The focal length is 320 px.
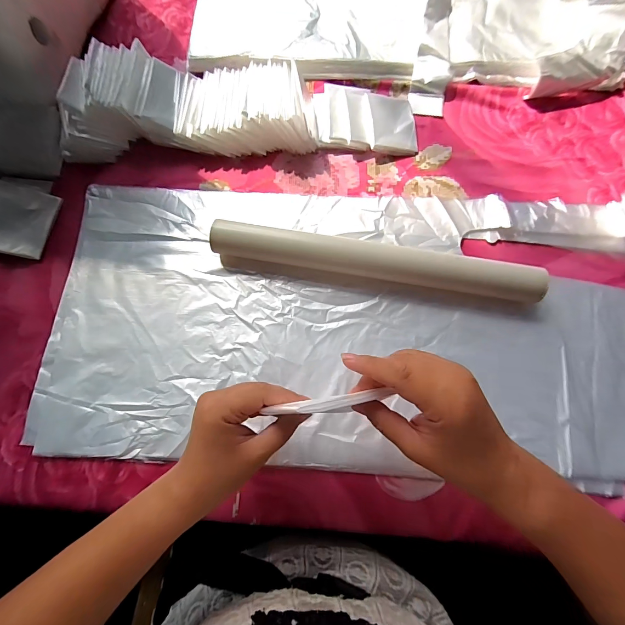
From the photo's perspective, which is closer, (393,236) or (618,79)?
(393,236)

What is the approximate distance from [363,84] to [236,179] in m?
0.23

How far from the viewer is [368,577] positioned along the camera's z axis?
318mm

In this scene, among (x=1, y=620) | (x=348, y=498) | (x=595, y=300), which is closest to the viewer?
(x=1, y=620)

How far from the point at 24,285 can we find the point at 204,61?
367 mm

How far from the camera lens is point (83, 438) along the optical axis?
0.33 m

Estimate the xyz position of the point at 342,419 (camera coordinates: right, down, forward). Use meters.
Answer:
(0.032, 0.112, 0.331)

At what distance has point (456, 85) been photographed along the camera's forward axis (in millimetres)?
431

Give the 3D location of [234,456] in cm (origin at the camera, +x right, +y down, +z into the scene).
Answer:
(-5.7, 10.5, 23.1)

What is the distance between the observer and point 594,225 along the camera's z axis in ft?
1.23

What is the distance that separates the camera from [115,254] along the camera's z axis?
38.2 centimetres

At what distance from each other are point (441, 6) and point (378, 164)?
256 mm

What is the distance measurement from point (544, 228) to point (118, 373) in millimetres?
517

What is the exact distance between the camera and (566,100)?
0.43 meters

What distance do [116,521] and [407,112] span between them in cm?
53.6

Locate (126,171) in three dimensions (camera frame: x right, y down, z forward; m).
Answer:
(-0.241, -0.183, 0.413)

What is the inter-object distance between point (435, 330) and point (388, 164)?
0.22m

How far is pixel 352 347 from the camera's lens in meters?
0.35

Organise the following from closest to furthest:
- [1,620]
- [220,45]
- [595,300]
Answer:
[1,620] → [595,300] → [220,45]

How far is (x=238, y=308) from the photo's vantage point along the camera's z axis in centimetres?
36.2

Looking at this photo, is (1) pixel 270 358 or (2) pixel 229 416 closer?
(2) pixel 229 416

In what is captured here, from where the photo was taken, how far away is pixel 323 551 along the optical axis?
336 millimetres

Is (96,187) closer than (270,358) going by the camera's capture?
No
